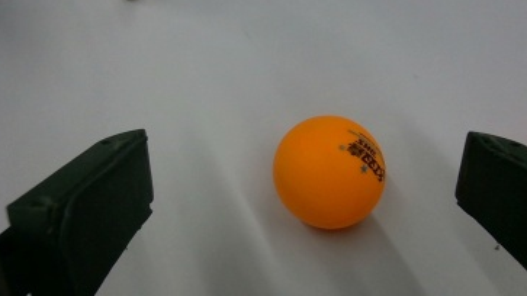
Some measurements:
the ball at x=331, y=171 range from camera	9.7 cm.
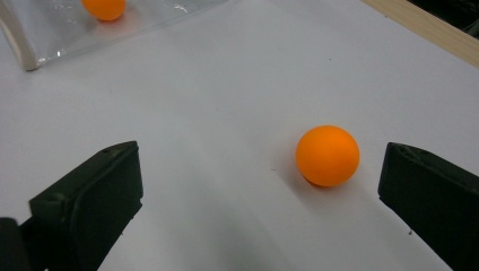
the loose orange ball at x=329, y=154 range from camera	14.5 cm.
